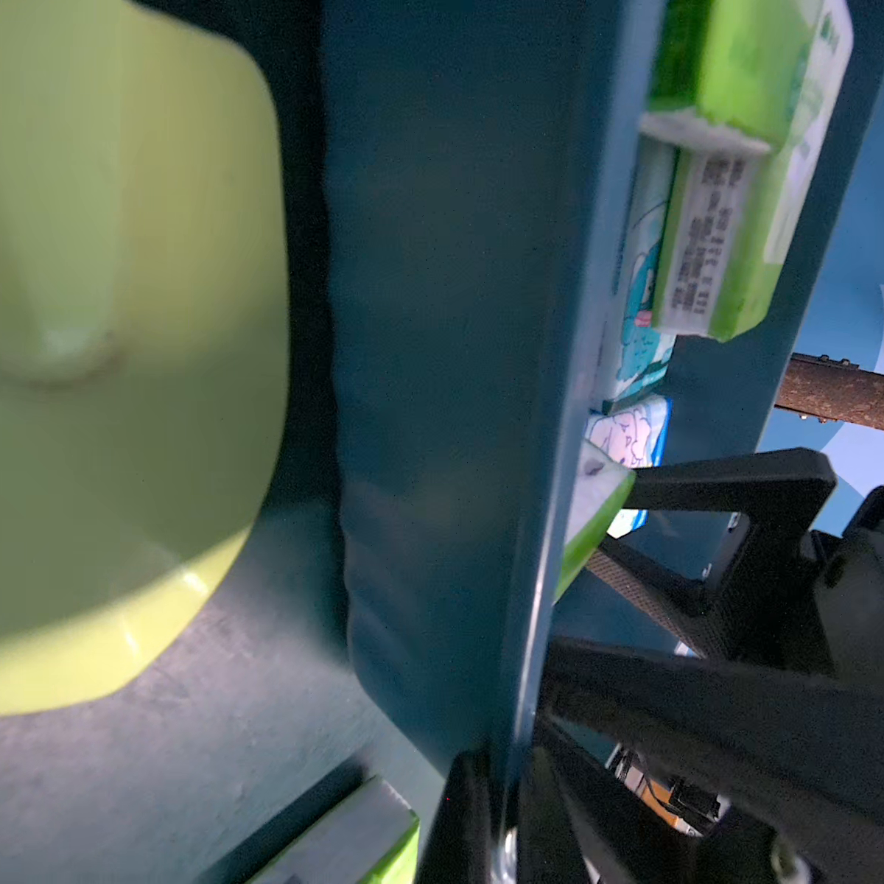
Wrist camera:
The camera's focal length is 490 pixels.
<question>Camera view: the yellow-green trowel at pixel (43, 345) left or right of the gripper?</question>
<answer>left</answer>
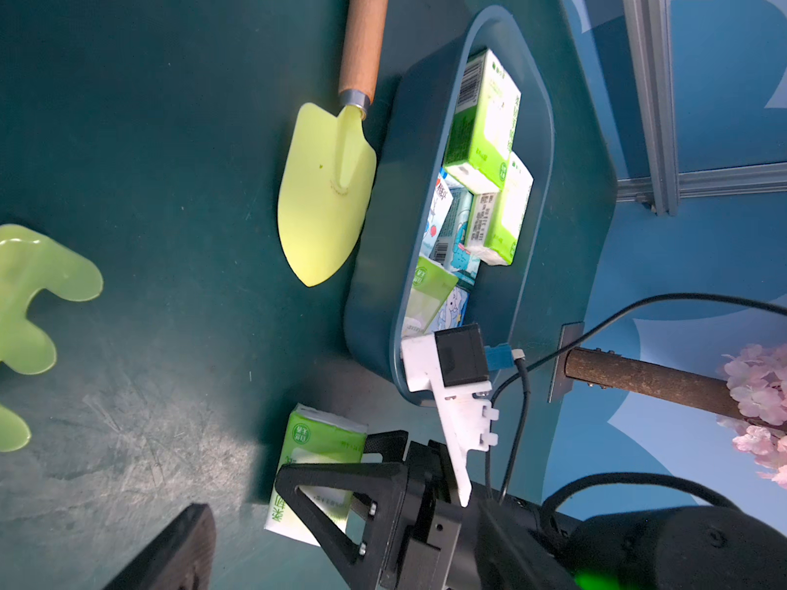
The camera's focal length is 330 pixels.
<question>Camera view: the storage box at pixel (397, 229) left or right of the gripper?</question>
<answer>right</answer>
